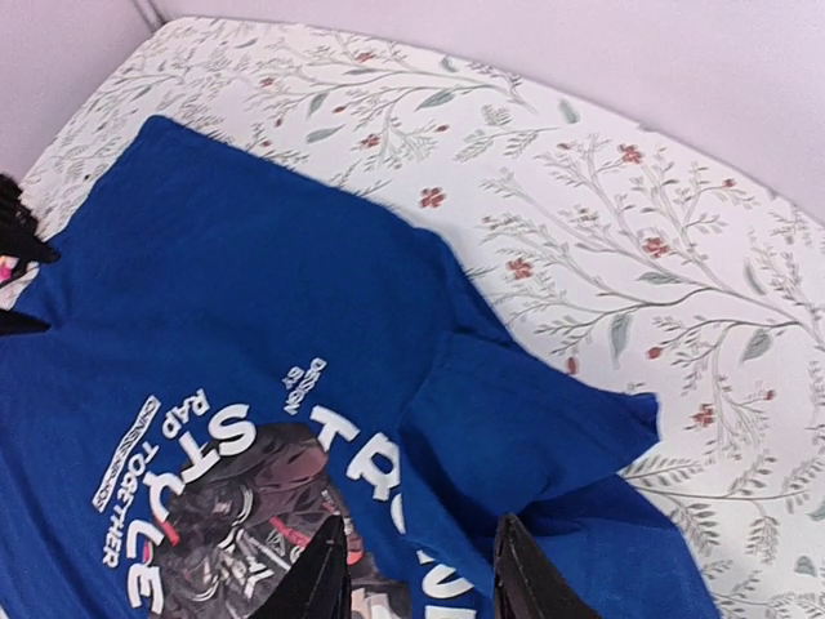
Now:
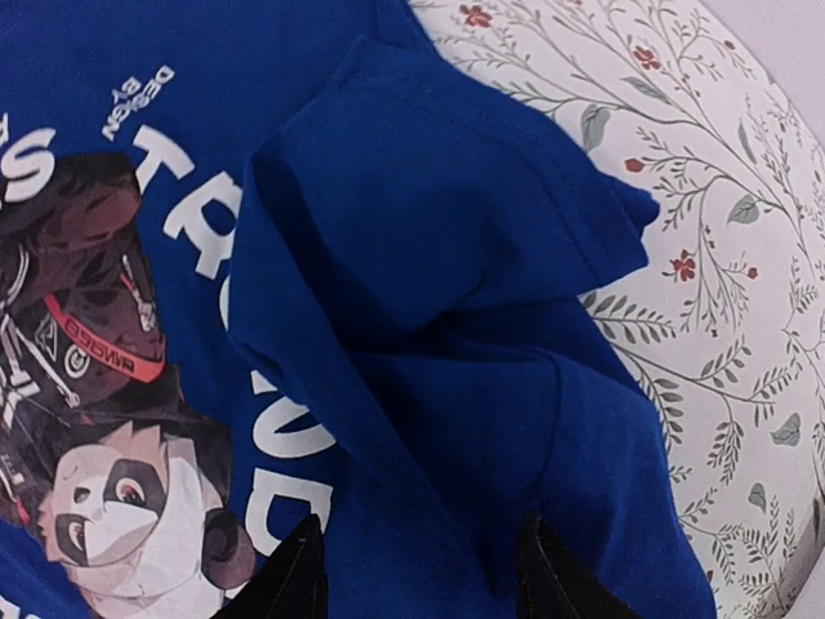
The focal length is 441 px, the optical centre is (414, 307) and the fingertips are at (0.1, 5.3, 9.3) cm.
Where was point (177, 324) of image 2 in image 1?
[367, 529]
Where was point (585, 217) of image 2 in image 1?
[607, 431]
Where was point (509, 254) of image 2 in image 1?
[560, 467]
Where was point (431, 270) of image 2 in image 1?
[514, 486]
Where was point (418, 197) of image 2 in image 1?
[501, 446]
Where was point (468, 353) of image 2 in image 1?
[542, 530]
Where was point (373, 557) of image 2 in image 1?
out of view
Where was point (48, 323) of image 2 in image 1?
[275, 533]
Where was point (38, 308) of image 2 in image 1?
[265, 525]
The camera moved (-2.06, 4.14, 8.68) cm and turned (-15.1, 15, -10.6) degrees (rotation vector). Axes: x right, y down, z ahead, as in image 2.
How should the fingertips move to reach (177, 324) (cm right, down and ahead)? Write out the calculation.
Same point in image 1: (367, 529)
Lens distortion: too large to triangulate
Depth ≈ 12.3 cm
Right of the camera ≈ -7.3 cm
Down from the camera ≈ 0.5 cm
From the fingertips = (right, down, depth) − fingertips = (-7.3, 0.5, 12.3) − (0.1, 5.3, 9.3) = (-7.4, -4.8, 3.0) cm
Between the fingers? no
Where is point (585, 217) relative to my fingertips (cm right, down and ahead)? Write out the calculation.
Same point in image 1: (607, 431)
Lens distortion: too large to triangulate
Depth ≈ 12.0 cm
Right of the camera ≈ 5.0 cm
Down from the camera ≈ -2.6 cm
From the fingertips = (right, down, depth) − fingertips = (5.0, -2.6, 12.0) − (0.1, 5.3, 9.3) = (4.9, -7.9, 2.7) cm
Between the fingers? no
